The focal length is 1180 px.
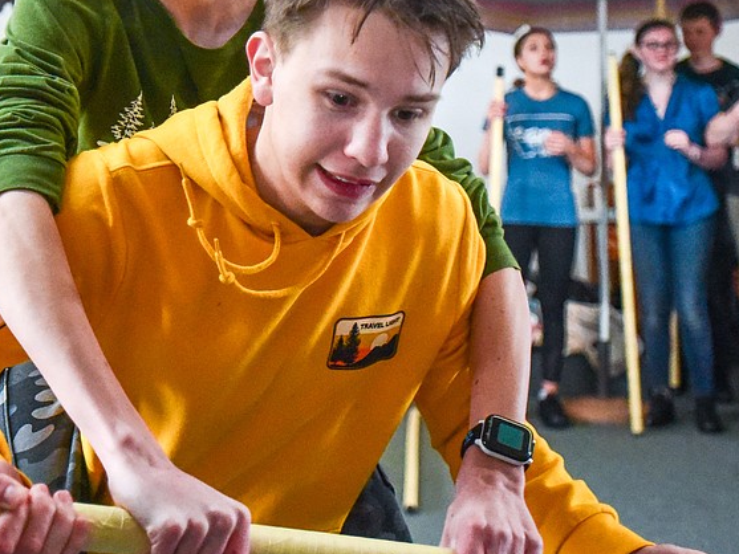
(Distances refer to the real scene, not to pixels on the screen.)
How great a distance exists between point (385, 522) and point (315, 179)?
492 millimetres

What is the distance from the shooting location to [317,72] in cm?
104

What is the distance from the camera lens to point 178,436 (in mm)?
1191

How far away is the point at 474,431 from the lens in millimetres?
1222

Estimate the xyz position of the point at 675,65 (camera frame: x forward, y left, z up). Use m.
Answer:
(4.48, -1.15, 0.80)

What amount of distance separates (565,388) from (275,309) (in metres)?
3.99

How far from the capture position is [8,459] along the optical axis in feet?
3.34

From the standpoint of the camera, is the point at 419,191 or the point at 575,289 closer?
the point at 419,191

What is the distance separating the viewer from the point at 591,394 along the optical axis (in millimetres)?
4927

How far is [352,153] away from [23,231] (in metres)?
0.30

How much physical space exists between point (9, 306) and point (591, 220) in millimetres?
4790

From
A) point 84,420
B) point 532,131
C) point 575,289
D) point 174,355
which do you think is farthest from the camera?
point 575,289

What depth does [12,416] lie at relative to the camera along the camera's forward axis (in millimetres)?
1220

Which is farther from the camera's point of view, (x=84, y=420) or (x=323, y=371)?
(x=323, y=371)

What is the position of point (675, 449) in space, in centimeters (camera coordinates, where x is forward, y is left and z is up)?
(409, -102, -57)

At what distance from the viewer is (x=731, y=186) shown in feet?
13.9

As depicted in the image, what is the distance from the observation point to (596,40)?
7119mm

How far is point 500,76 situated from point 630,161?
637 mm

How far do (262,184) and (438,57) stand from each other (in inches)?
8.4

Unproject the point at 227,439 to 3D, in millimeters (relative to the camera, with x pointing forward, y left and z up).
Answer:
(1218, 147, -166)

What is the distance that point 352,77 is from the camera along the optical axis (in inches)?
40.3

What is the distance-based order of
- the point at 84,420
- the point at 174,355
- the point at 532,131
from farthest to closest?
the point at 532,131 > the point at 174,355 > the point at 84,420

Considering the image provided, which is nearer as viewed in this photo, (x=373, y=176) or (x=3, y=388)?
(x=373, y=176)
